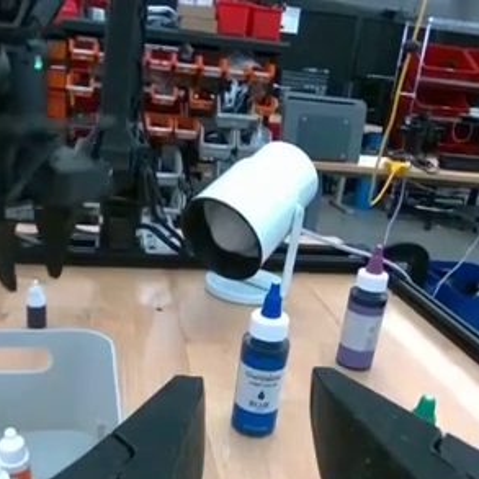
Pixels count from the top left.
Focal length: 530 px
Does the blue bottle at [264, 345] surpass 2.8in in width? nope
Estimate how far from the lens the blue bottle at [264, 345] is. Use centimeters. 35.8
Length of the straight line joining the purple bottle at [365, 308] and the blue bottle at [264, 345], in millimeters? 144
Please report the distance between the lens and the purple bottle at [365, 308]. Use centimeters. 46.0
